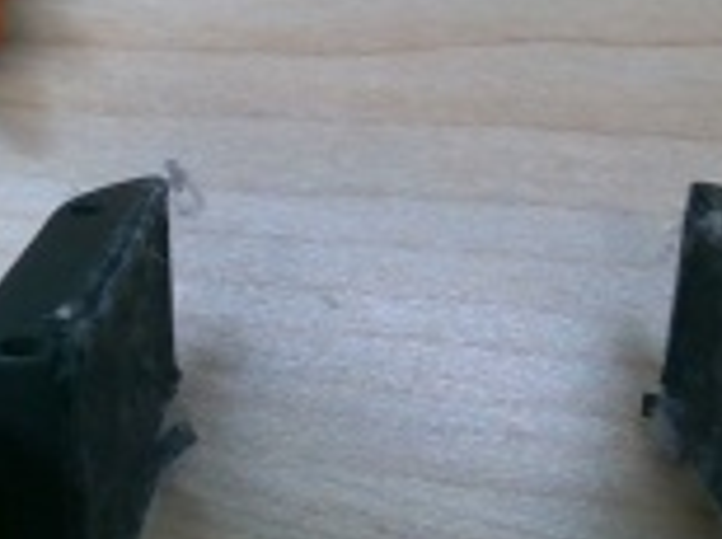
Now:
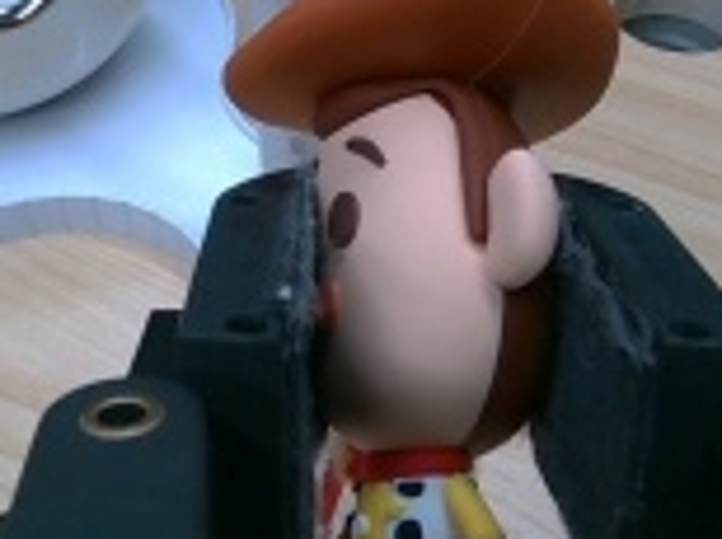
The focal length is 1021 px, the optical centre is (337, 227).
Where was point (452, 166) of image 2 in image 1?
moved
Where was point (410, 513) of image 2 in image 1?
moved
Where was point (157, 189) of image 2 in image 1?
out of view
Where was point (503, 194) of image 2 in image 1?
moved
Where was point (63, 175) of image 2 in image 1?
out of view
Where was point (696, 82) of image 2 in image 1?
out of view
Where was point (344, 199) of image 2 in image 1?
moved
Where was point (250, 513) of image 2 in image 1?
on the gripper
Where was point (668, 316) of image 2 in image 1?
on the gripper
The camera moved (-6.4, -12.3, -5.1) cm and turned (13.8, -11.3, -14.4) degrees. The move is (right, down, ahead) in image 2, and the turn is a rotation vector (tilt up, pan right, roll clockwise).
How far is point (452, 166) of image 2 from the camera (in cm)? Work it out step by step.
Same point in image 1: it moved, so can't triangulate
Depth ≈ 9.9 cm
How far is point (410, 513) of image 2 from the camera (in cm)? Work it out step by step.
Same point in image 1: it moved, so can't triangulate
Depth ≈ 9.1 cm
